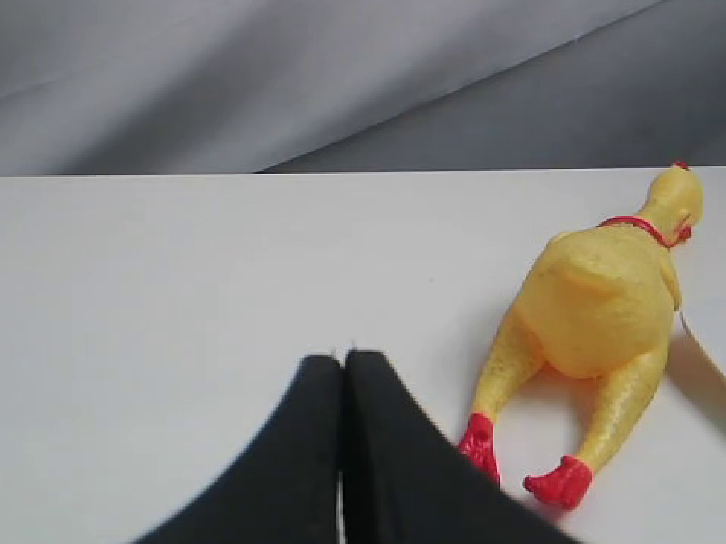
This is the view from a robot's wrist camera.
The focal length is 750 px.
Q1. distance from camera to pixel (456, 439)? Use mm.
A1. 382 millimeters or so.

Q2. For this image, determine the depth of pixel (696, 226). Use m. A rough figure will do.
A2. That's 0.58 meters.

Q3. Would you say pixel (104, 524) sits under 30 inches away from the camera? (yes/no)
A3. Yes.

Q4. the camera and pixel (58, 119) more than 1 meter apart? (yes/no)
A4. No.

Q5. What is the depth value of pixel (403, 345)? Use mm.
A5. Maybe 444 millimeters.

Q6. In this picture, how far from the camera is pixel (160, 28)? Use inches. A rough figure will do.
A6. Depth: 29 inches.

